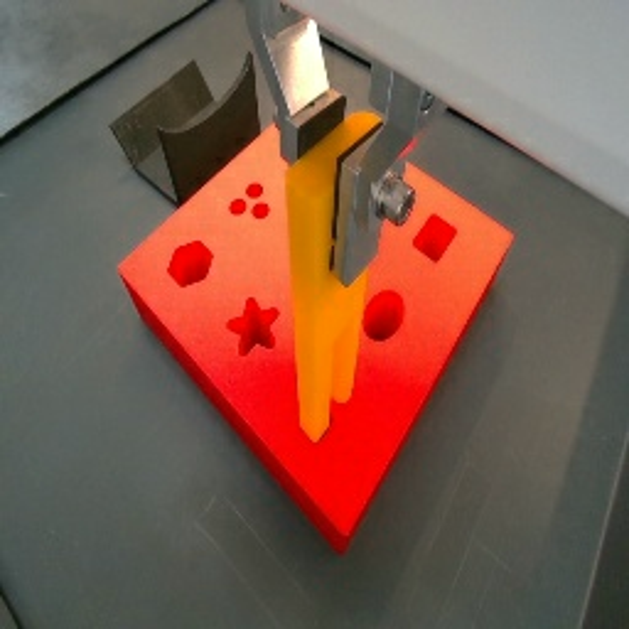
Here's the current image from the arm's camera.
<question>What's the distance between the block at (219, 271) and the surface at (541, 445)?</question>
<answer>26.3 centimetres.</answer>
<question>Is the block at (219, 271) in front of the surface at (563, 281), as seen from the camera?</question>
<answer>Yes.</answer>
<question>How far away does the surface at (192, 524) sit from the point where this was shot?</question>
<answer>26.6 centimetres.</answer>
<question>Is the surface at (202, 89) farther from the camera than the surface at (622, 401), or is it the other way around?</question>
<answer>The surface at (202, 89).</answer>
<question>How far away from the viewer does the surface at (25, 534) sit?</question>
<answer>26.3 centimetres.</answer>
<question>What distance separates the surface at (151, 266) from the camera?</question>
<answer>29.9 centimetres.</answer>
<question>Need depth of the surface at (541, 445) from the camera.</question>
<answer>28.7 centimetres.</answer>
